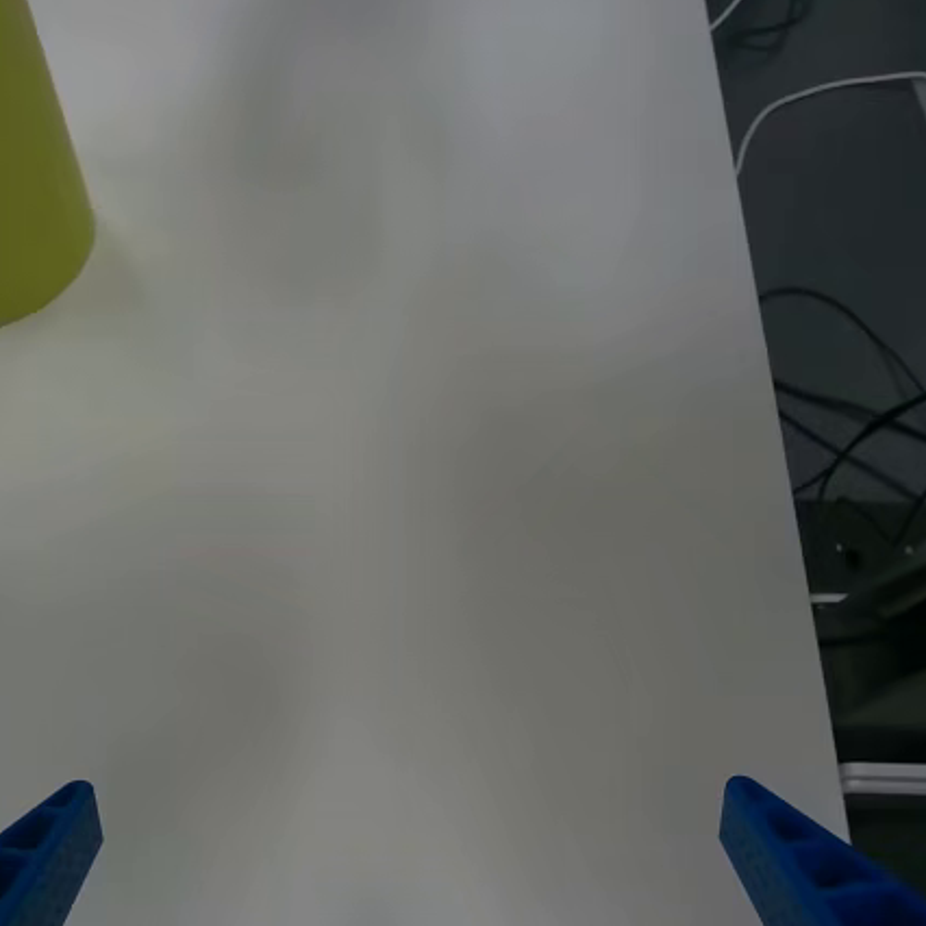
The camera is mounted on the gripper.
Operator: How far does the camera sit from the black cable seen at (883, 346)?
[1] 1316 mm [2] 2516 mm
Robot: [1]
